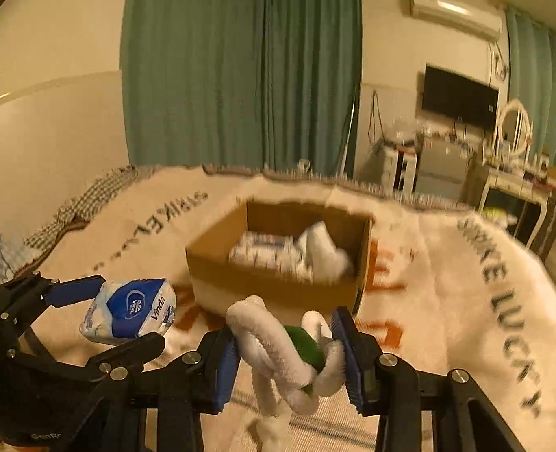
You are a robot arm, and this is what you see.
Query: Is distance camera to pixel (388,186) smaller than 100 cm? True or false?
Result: False
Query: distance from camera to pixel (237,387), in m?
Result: 0.233 m
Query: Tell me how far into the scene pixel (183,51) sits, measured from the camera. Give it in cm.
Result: 111.3 cm
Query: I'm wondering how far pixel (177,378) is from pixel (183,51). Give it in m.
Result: 1.583 m
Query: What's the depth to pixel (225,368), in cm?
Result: 7.3 cm
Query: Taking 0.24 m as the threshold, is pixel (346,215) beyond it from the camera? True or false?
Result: True
